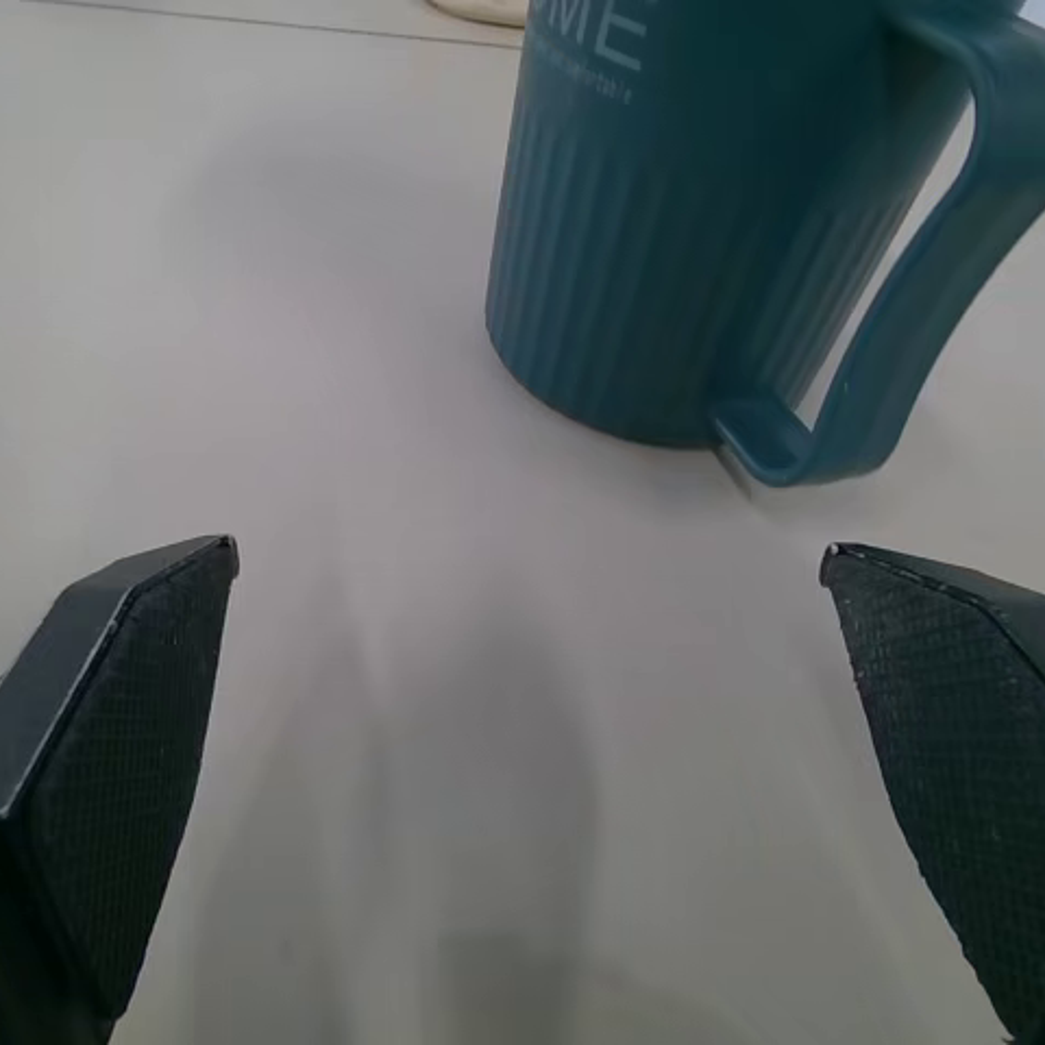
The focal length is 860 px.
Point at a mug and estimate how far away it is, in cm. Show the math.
Location: (721, 240)
Edges: (493, 243), (1013, 243)
Span in the image = 1013 − 493 = 520 px
Physical span ≈ 9.7 cm
Distance from the camera = focal length × physical span / span in the image = 860 × 9.7 / 520 = 16.0 cm
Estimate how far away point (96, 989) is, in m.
0.064
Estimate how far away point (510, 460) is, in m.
0.183
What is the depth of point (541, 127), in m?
0.160
